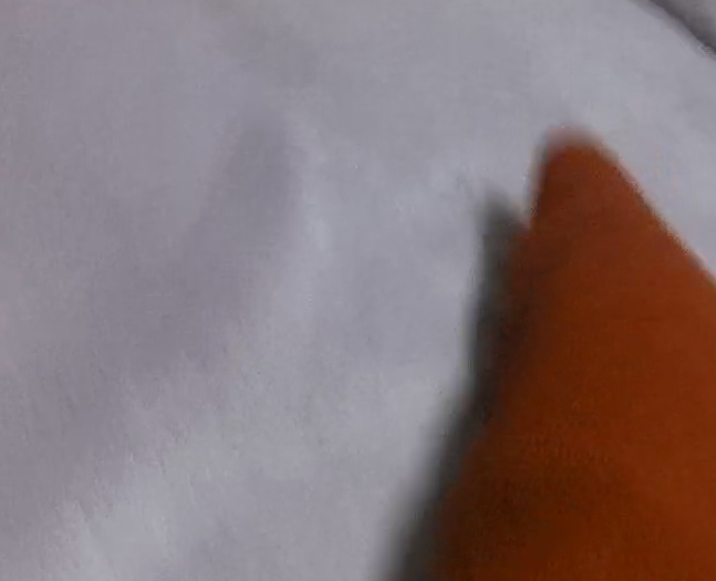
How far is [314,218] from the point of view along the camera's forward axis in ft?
0.928

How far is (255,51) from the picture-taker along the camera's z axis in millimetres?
325

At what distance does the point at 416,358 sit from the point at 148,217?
0.315 ft

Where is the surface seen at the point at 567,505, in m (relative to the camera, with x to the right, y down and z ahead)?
(0.052, 0.053, 0.198)

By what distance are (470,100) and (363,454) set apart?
215 mm

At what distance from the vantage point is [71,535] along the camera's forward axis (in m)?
0.178

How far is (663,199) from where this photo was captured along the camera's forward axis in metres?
0.443

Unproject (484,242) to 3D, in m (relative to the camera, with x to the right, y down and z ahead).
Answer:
(0.049, -0.019, 0.325)

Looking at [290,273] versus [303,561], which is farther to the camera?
[290,273]

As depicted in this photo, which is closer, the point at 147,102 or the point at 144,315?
the point at 144,315

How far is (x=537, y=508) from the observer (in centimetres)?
19.8

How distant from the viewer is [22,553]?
6.65 inches

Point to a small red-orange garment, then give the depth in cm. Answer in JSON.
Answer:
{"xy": [662, 457], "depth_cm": 21.7}

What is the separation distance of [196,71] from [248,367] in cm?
12.6

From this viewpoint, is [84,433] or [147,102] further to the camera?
[147,102]

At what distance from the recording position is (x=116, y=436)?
198 millimetres

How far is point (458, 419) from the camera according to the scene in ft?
0.855

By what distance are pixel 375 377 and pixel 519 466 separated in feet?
0.192
